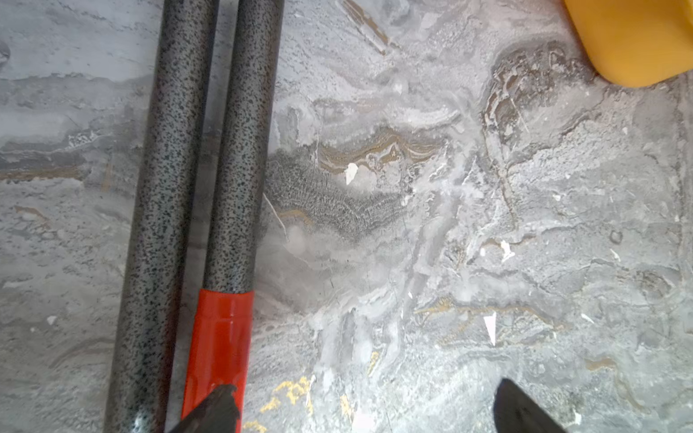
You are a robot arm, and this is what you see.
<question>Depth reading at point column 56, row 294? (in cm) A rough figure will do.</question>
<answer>About 15 centimeters.</answer>
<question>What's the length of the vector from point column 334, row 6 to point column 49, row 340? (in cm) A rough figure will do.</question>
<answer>~22 centimeters</answer>
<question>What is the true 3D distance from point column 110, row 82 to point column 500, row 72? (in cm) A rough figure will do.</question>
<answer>It's about 24 centimeters.</answer>
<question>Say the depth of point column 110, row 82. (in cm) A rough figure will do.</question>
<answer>About 16 centimeters.</answer>
